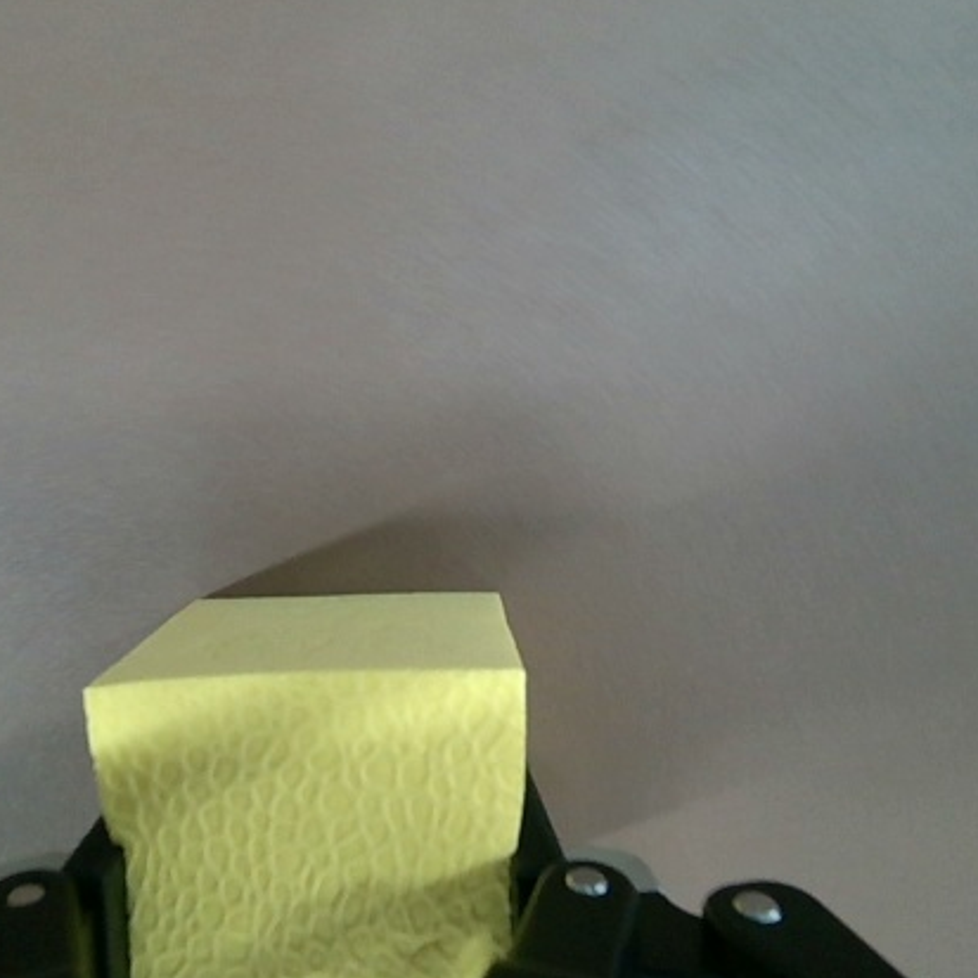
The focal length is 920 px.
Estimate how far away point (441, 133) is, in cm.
17.6
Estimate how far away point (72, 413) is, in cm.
18.5
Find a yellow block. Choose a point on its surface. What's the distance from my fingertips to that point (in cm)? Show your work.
Where the fingertips would meet: pixel (331, 797), depth ≈ 16.4 cm
Yellow block: pixel (309, 756), depth ≈ 11.9 cm
Forward = object depth − fingertip depth = 11.9 − 16.4 = -4.5 cm
Right of the fingertips ≈ 0.0 cm
Down from the fingertips ≈ -2.2 cm
Straight-line distance = √(forward² + right² + down²) = √((-4.5)² + 0.0² + (-2.2)²) = 5.0 cm
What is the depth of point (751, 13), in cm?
17.1
